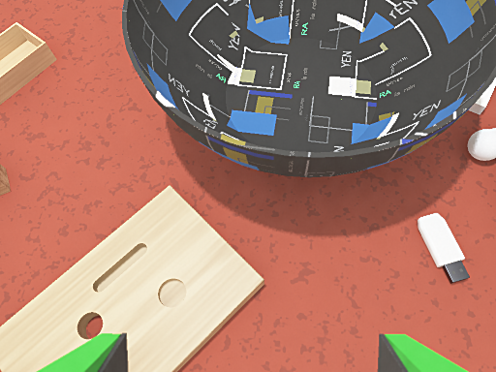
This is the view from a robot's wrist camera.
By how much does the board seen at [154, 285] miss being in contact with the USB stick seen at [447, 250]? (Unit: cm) 11.4
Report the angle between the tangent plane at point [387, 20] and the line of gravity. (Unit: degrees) 37
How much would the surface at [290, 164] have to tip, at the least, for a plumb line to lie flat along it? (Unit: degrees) 8
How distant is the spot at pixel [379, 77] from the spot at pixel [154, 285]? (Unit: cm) 24.1
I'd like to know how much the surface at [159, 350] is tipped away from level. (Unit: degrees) 0
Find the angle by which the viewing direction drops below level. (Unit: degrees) 64
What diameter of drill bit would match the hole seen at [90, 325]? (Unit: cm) 1.6
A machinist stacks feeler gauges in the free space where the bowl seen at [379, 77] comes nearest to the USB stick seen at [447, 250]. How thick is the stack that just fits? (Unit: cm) 5.3
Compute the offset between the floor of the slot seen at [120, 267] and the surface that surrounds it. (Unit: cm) 0.8
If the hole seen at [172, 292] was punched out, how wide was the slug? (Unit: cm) 1.8
